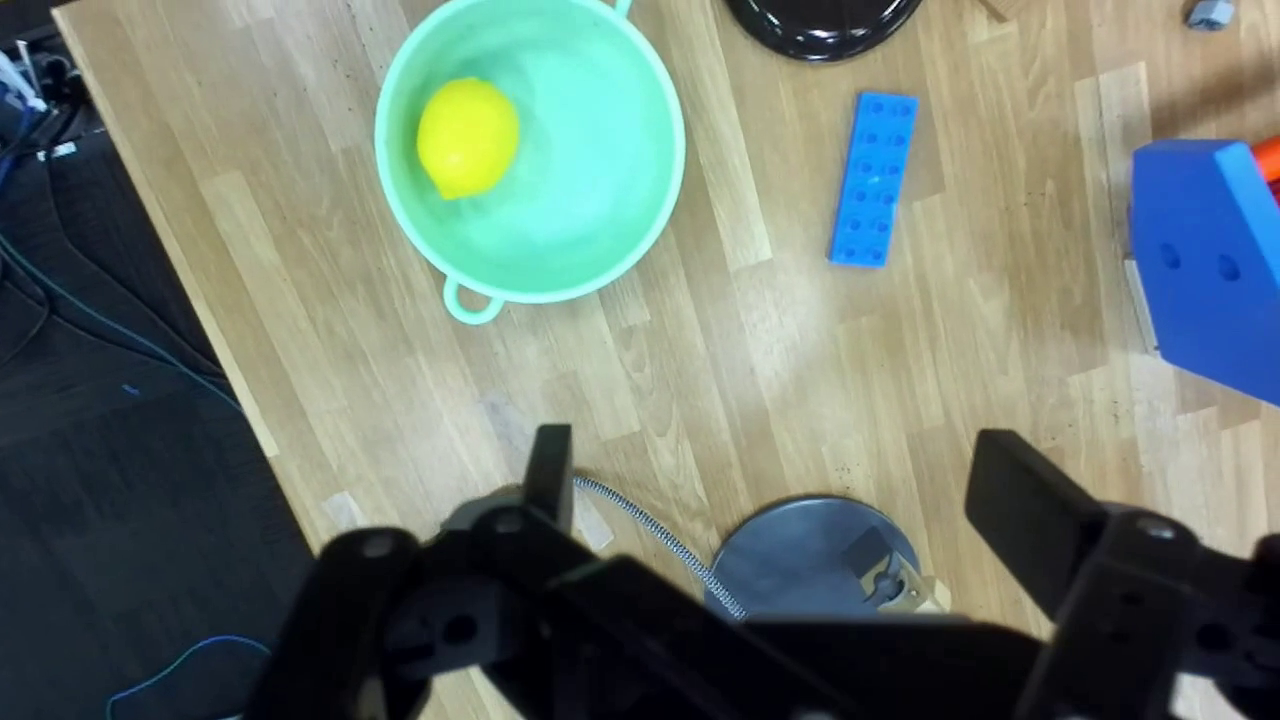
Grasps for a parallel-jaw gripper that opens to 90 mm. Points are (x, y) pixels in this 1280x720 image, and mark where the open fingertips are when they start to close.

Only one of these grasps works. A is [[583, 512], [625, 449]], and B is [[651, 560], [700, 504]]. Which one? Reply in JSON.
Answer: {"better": "B", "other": "off_balance"}

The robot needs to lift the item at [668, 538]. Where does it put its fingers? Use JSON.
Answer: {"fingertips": [[653, 540], [680, 509]]}

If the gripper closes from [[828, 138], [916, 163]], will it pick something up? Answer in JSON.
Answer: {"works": true}

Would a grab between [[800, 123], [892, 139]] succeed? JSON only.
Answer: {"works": false, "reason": "finger_hits_object"}

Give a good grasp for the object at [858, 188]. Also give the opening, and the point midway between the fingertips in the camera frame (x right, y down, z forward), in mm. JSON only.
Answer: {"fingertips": [[822, 176], [912, 186]], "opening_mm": 53, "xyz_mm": [130, -104, 420]}

